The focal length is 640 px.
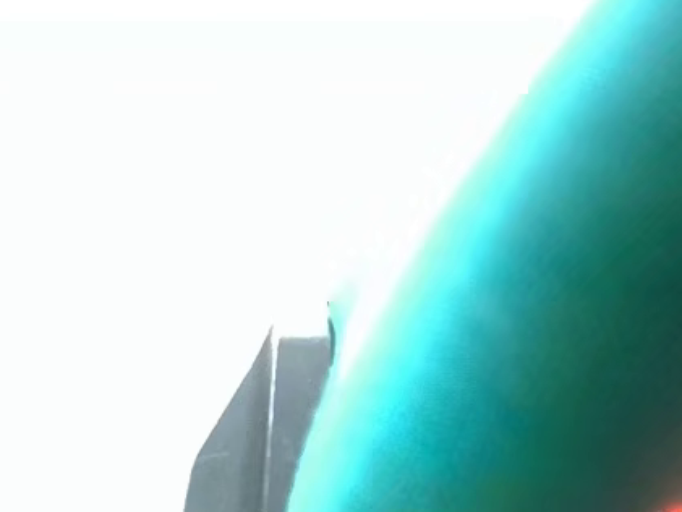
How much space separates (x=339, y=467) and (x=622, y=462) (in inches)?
1.34

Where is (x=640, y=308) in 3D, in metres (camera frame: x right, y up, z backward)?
(0.033, -0.006, -0.072)

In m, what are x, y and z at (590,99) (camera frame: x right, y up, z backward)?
(0.041, 0.026, -0.107)

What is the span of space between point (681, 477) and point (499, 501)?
0.031 metres

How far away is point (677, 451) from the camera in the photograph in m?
0.081

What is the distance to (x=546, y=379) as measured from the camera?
7.2cm

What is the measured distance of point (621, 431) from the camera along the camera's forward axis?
0.074 metres

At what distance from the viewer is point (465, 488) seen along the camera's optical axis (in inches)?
2.62

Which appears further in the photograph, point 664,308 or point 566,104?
point 566,104

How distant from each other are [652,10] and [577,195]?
0.042 meters

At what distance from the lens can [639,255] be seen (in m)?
0.073

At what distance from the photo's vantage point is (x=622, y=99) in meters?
0.091

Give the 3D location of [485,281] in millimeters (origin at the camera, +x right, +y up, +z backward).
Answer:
(18, -3, -83)

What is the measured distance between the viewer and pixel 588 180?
0.082m

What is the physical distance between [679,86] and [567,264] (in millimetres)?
26

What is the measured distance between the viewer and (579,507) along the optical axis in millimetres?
71

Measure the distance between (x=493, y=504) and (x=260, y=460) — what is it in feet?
0.083

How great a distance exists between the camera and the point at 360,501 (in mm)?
65

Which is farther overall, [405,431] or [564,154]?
[564,154]
